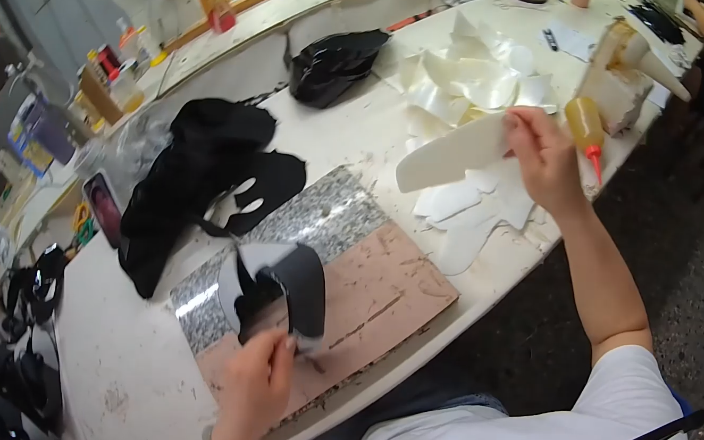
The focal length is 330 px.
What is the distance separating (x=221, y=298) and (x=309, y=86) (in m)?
0.41

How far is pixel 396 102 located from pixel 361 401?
524 mm

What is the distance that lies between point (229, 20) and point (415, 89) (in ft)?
1.75

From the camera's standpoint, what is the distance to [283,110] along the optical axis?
64.3 cm

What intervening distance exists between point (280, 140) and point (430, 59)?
0.31 m

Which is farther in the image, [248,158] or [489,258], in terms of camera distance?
[248,158]

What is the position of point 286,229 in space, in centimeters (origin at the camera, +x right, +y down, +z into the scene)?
(-10.2, 1.6, 50.1)

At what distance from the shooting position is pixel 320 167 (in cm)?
57.0

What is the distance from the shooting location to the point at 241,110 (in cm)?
63.7

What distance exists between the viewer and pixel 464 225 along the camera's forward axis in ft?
1.53

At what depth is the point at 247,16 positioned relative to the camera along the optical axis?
71.0 cm

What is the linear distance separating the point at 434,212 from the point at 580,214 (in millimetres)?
242

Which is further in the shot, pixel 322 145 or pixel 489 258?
pixel 322 145

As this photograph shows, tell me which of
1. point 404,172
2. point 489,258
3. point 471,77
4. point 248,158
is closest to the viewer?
point 404,172

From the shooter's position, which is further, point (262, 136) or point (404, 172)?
point (262, 136)

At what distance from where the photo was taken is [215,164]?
57.4 centimetres

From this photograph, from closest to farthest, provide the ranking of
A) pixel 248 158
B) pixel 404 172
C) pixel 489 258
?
1. pixel 404 172
2. pixel 489 258
3. pixel 248 158

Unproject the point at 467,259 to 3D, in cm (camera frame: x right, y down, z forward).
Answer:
(16.3, 5.8, 44.8)

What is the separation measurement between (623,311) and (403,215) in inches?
13.50

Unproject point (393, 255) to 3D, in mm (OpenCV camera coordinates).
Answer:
(57, 50, 450)

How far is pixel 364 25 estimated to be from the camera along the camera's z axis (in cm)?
75.5

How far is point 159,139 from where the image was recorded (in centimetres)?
62.7

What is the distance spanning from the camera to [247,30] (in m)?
0.68
